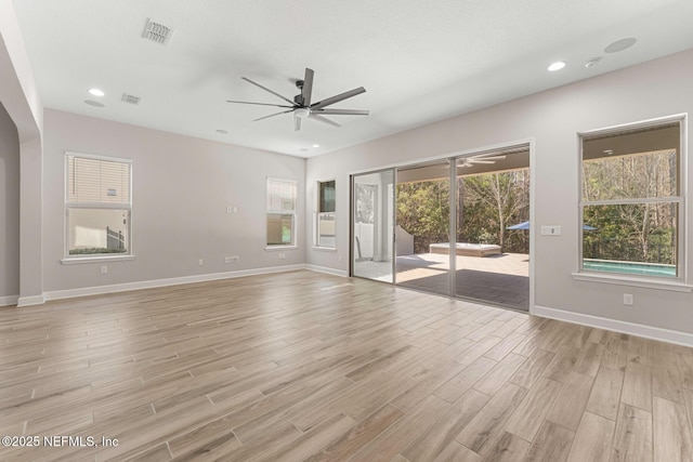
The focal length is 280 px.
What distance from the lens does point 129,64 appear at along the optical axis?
10.4ft

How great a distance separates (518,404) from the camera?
1.91 metres

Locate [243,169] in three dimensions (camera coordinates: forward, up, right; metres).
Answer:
(6.52, 1.41, -2.37)

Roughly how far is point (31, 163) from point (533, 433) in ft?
21.6

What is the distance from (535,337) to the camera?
3.06 meters

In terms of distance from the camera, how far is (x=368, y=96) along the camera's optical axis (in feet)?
13.0

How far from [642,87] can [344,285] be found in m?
4.91

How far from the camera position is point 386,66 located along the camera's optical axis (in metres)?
3.20

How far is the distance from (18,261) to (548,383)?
268 inches

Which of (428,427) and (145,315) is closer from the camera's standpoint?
(428,427)

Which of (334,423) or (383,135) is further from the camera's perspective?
(383,135)

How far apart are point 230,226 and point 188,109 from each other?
264 centimetres

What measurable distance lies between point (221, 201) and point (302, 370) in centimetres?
488

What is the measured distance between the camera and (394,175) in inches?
221

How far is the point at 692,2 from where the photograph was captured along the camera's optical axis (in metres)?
2.27

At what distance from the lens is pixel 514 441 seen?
62.3 inches

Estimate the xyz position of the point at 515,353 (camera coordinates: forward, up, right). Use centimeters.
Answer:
(267, -115, 159)

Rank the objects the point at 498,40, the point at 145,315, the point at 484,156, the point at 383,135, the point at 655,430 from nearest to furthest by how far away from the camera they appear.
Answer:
1. the point at 655,430
2. the point at 498,40
3. the point at 145,315
4. the point at 484,156
5. the point at 383,135

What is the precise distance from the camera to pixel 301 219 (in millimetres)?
7629

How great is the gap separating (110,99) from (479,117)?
5388mm

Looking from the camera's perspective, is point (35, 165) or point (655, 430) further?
point (35, 165)

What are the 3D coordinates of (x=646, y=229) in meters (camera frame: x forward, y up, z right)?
(3.19, 0.01, 3.37)

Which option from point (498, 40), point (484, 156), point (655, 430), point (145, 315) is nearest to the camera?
point (655, 430)
